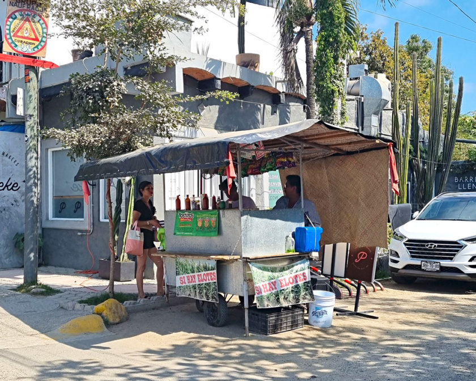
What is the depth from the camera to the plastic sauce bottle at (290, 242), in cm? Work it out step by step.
Opposite edges: (290, 233), (290, 253)
Physical size parallel to the image plane ≈ 26.2 cm
Apparent size = 253 - 233 = 20 px
Focal length ≈ 520 px
Depth = focal length · physical size / apparent size = 520 · 26.2 / 20 = 681.2 cm
